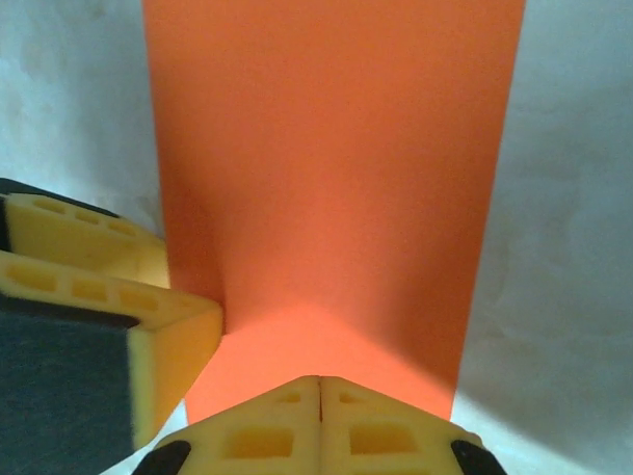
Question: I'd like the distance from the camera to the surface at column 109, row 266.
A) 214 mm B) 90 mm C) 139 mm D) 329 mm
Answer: C

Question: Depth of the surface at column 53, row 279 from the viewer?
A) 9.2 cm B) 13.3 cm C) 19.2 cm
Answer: A

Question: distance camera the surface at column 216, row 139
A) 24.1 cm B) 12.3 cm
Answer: B

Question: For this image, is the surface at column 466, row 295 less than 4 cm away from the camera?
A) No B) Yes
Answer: A

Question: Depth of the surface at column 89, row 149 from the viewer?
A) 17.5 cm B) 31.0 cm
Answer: A

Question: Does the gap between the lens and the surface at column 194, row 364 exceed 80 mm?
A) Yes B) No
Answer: A

